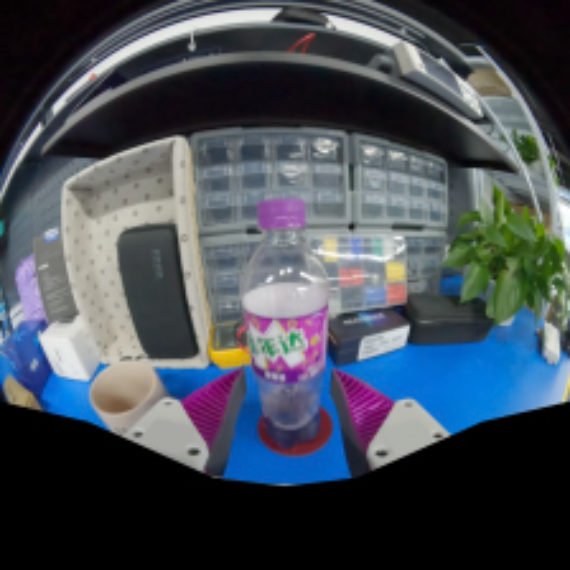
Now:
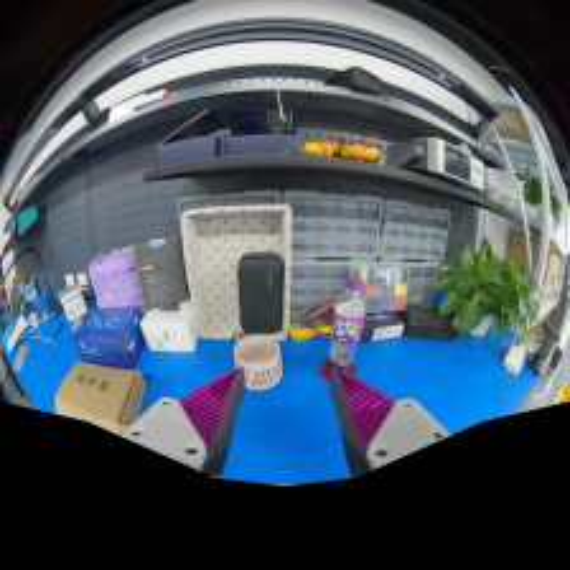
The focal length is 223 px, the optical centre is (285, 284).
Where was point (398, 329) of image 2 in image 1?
[400, 335]
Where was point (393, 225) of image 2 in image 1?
[368, 171]
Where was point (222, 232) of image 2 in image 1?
[112, 207]
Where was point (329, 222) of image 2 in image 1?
[263, 170]
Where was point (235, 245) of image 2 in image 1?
[127, 222]
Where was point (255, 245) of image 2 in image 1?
[151, 217]
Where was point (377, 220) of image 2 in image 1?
[343, 163]
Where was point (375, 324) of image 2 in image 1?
[362, 330]
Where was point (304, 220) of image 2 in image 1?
[222, 169]
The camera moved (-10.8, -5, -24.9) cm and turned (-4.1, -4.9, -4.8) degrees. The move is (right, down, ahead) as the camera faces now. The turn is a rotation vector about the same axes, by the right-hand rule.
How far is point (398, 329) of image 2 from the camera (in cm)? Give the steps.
Same point in image 1: (400, 335)
Lens distortion: too large to triangulate
Estimated depth: about 57.2 cm
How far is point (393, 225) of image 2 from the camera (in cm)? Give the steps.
Same point in image 1: (368, 171)
Lens distortion: too large to triangulate
Estimated depth: about 57.9 cm
